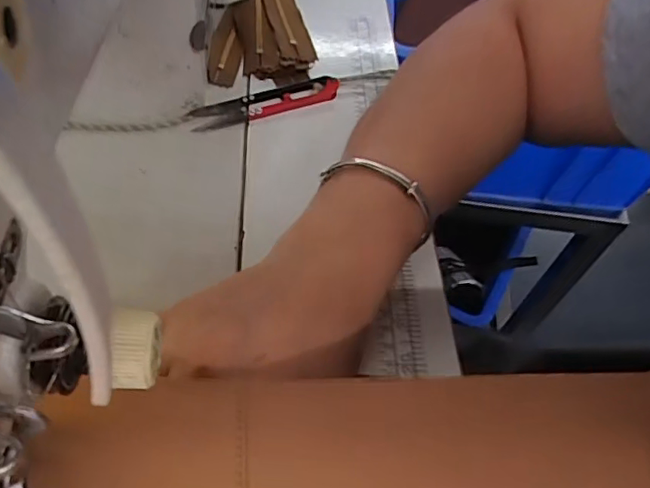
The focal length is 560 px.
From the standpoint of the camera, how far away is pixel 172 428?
0.199 m

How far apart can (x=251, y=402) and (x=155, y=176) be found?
0.191 meters

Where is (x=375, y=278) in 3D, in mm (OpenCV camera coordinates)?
(21, 16, 253)

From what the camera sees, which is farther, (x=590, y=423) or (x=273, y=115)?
(x=273, y=115)

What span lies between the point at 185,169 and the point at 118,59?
7.5 cm

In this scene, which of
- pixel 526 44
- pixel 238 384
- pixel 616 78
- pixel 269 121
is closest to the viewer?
pixel 238 384

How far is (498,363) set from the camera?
452mm

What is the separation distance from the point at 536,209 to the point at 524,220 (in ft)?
0.067

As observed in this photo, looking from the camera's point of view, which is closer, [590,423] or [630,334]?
[590,423]

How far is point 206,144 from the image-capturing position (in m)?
0.367

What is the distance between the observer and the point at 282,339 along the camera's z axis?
22.3 cm

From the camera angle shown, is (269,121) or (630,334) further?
(630,334)

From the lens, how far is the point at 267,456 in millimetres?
201

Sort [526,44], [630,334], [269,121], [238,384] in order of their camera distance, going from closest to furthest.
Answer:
[238,384]
[526,44]
[269,121]
[630,334]

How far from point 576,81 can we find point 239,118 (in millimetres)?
201

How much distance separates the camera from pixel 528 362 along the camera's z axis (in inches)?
17.77

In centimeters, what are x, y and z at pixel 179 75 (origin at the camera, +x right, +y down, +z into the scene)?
(-9.3, -10.7, 35.0)

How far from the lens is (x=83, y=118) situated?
351 mm

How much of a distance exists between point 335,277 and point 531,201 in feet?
1.804

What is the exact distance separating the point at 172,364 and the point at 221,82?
24.9 centimetres

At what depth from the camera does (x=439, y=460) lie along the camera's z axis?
210mm

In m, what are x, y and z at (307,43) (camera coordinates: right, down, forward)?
(-0.015, -0.153, 0.435)

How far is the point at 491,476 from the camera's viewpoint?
0.689 ft
